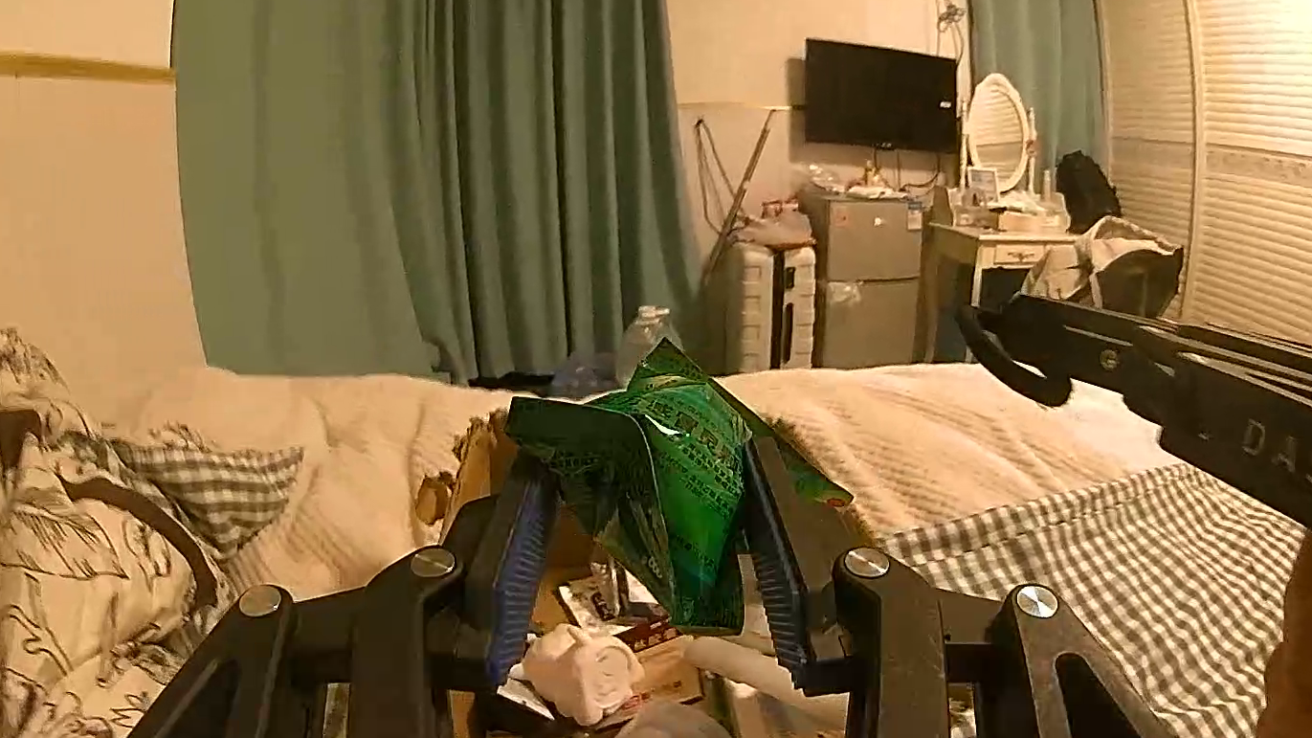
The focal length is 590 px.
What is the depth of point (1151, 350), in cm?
9.5
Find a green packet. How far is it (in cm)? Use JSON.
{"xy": [649, 460], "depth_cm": 10.1}
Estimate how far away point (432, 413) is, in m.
0.64
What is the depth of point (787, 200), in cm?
235.2
